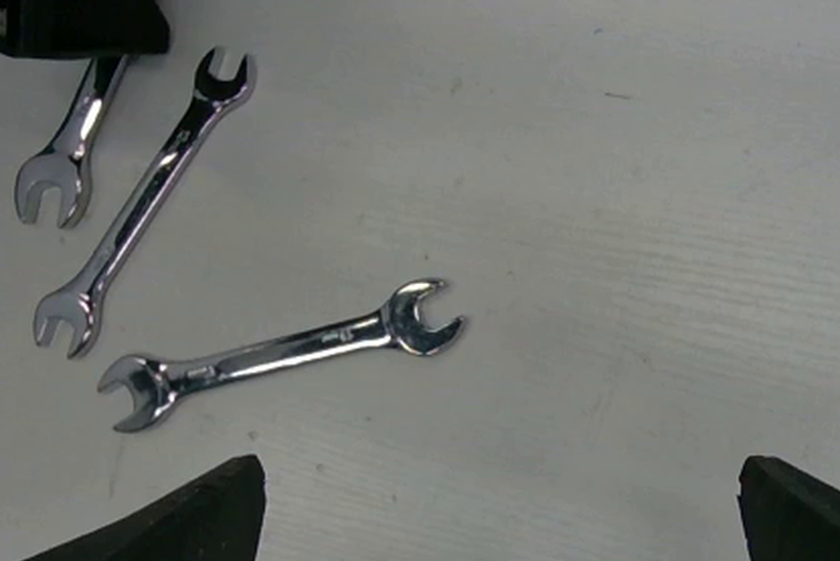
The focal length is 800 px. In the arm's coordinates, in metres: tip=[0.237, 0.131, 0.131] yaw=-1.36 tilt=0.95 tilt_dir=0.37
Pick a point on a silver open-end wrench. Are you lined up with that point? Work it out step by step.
Silver open-end wrench: pixel (77, 302)
Spot straight below the gripper: (589, 453)
Offset right in the image: about -0.215 m
Offset up in the image: about 0.063 m
Image right, in the arm's axes = (cos(yaw), sin(yaw)) = (cos(-1.36), sin(-1.36)) = (0.209, -0.978)
Image up, in the arm's axes = (-sin(yaw), cos(yaw)) = (0.978, 0.209)
Move = offset right * image right + offset up * image up = -0.215 * (0.209, -0.978) + 0.063 * (0.978, 0.209) = (0.017, 0.223) m
Target = tip + move = (0.237, 0.131) + (0.017, 0.223) = (0.254, 0.354) m
Length of the move = sqrt(0.017^2 + 0.223^2) = 0.224 m
Lined up (within 0.02 m)? 0.224 >= 0.02, so no
